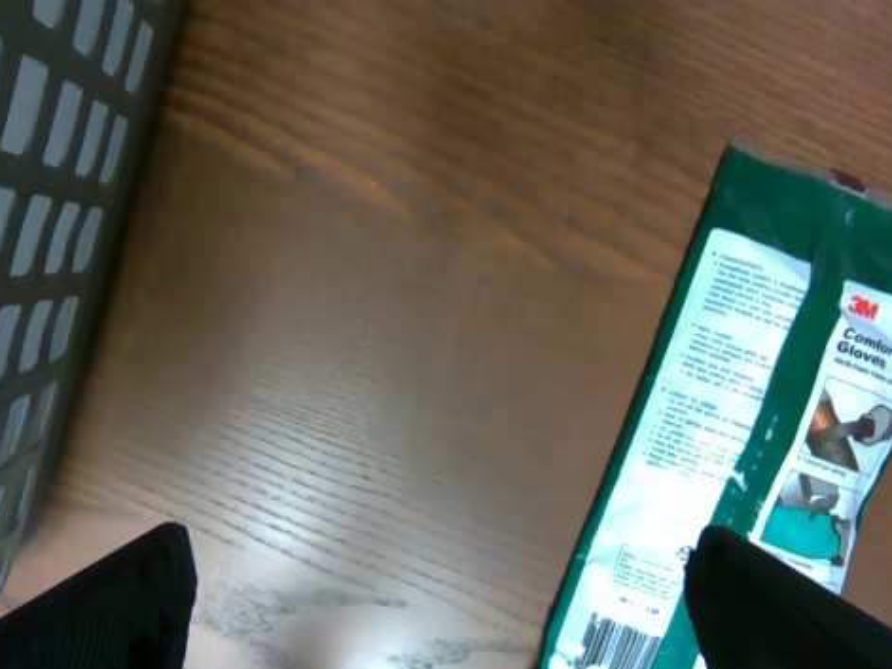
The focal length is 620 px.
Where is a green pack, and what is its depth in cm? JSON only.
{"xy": [773, 436], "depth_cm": 29.2}
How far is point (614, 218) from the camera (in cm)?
29.6
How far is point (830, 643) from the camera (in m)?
0.063
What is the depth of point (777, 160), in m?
0.295
